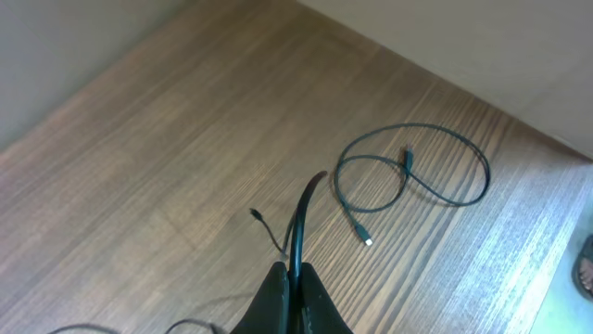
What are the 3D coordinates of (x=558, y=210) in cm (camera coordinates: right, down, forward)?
(39.6, 6.5, 44.5)

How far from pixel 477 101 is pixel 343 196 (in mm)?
301

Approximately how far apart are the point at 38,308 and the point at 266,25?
0.597 meters

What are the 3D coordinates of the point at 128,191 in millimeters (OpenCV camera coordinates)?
(-261, 40, 472)

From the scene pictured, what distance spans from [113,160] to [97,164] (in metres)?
0.026

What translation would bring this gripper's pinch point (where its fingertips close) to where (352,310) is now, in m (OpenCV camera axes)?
(0.079, 0.157, 0.304)

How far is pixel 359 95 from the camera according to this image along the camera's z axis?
0.534 m

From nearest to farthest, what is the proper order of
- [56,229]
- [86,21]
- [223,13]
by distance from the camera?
[56,229] < [86,21] < [223,13]

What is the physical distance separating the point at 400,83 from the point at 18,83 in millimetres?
642

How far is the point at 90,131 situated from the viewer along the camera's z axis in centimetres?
51.7

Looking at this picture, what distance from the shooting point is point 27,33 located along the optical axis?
0.454 meters

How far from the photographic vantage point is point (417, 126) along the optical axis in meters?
0.506

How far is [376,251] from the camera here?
1.403 ft

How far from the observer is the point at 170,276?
42.1cm

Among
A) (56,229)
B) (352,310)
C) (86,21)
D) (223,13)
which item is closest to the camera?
(352,310)

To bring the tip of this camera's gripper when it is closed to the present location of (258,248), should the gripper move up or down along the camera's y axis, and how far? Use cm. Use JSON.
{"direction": "down", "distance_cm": 8.3}

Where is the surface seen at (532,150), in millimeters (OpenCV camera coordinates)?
(389, -25, 484)

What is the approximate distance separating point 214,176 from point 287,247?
0.161m

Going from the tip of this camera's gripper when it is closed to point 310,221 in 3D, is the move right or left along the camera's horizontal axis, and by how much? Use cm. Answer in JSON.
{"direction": "right", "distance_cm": 2.6}

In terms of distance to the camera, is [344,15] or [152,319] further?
[344,15]

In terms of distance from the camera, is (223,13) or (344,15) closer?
(344,15)

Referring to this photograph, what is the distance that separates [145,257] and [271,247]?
0.595ft

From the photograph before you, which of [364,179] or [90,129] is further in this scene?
[90,129]

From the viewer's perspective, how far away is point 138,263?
42.9 centimetres

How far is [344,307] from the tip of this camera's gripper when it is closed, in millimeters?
349

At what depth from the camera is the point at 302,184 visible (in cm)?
47.0

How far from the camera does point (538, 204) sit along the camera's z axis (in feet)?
1.474
